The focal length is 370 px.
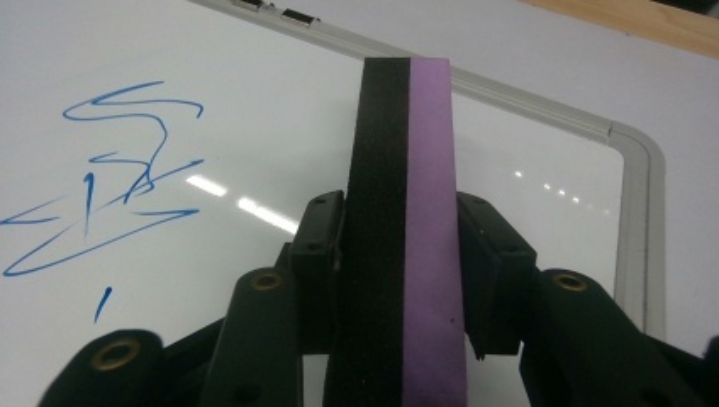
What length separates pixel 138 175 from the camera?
154mm

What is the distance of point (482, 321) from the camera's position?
76 millimetres

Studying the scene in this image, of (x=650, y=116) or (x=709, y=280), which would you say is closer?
(x=709, y=280)

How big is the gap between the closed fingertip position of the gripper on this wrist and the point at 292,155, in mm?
70

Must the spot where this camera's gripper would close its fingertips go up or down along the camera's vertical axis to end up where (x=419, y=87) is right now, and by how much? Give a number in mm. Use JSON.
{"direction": "up", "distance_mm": 46}

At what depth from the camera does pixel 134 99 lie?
0.18 metres

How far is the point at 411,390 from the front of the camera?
0.237 feet

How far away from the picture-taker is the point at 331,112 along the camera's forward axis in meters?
0.18

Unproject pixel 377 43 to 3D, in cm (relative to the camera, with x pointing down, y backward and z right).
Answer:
(-8.9, -20.4, 1.0)

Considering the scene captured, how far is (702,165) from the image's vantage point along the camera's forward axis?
18.3cm

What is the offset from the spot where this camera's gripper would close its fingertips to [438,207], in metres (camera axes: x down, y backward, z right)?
(-0.005, 0.018, 0.011)

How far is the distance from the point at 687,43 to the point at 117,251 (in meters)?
0.37

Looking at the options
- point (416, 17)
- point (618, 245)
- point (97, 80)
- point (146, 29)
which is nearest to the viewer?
point (618, 245)

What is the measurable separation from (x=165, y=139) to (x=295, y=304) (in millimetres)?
134

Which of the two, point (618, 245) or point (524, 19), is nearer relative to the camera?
point (618, 245)

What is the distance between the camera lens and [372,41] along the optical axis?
0.20 meters

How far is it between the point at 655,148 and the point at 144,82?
0.25 meters

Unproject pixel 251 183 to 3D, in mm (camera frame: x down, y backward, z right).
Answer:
(-8, -155, -45)

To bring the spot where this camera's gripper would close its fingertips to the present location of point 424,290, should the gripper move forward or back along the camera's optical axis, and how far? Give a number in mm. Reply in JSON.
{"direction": "back", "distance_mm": 29}

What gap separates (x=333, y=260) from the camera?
3.01 inches

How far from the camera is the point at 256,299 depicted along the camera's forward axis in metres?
0.07

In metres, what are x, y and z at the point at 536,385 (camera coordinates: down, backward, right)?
(0.033, -0.066, 0.032)

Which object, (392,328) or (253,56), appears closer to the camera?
(392,328)

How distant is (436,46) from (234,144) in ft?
0.44

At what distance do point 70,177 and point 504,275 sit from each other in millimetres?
171

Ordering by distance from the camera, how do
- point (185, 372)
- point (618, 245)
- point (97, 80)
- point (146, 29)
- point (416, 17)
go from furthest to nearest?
point (416, 17) > point (146, 29) > point (97, 80) > point (618, 245) > point (185, 372)

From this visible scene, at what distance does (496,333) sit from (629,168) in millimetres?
143
